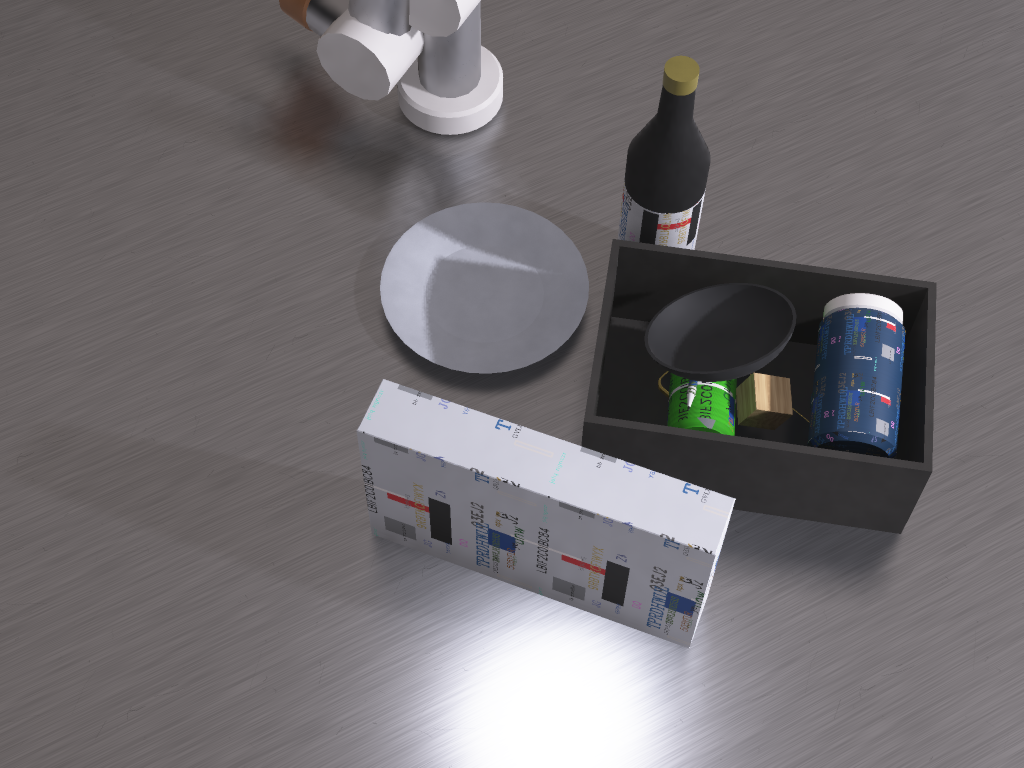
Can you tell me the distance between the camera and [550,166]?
166.3cm

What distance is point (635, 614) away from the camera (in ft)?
4.47

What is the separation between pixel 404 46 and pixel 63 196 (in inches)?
15.39

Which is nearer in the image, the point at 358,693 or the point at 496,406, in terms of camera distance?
the point at 358,693

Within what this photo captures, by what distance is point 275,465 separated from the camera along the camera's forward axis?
147.1 centimetres

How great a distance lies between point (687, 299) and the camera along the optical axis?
4.783 feet

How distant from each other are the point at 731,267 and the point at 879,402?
0.19 metres

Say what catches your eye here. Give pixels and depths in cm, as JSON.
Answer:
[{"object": "bowl", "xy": [721, 331], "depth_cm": 144.8}, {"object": "jar", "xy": [858, 376], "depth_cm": 137.3}]

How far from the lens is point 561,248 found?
1588mm

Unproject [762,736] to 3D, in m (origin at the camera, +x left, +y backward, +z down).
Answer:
(-0.214, -1.339, 0.301)

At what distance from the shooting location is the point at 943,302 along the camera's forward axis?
1577 millimetres

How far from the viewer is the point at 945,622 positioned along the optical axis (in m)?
1.40

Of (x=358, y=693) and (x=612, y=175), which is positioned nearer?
(x=358, y=693)

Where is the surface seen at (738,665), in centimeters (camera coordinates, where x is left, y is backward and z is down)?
(-19.8, -137.2, 24.6)

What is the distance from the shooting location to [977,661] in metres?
1.38

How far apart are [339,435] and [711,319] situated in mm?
367

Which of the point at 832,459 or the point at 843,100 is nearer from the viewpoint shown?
the point at 832,459

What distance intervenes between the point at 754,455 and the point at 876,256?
1.147 ft
